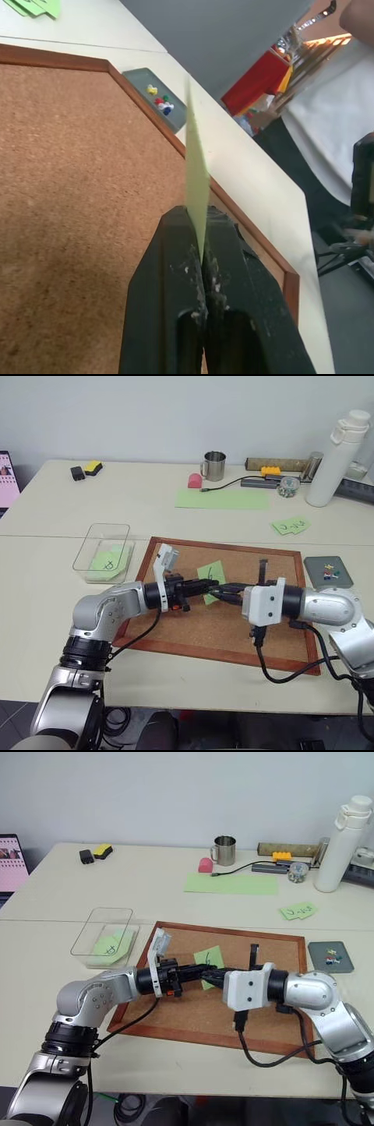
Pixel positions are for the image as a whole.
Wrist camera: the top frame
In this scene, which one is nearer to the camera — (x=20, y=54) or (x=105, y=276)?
(x=105, y=276)

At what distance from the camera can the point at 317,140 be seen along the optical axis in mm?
739

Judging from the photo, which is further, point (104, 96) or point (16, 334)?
point (104, 96)

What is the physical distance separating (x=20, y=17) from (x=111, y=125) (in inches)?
5.98

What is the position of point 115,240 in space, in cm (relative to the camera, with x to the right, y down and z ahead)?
(-3.9, 2.9, 16.4)

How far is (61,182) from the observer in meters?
0.163

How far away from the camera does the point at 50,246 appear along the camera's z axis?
5.25 inches

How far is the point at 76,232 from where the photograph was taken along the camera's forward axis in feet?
0.488

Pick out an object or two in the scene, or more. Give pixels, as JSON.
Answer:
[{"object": "thin sheet", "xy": [195, 163]}]

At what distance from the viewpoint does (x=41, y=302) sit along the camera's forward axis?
11.5cm

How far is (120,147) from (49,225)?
4.01 inches

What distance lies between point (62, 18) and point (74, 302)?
1.126 feet

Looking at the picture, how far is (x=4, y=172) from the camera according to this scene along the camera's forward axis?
141 millimetres

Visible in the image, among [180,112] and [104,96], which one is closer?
[104,96]

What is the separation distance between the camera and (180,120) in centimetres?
37.5

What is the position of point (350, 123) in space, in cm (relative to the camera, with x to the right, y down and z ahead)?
(36.4, -14.1, 70.8)

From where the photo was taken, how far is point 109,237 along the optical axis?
0.162 meters

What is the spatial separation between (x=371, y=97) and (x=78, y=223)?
0.734m
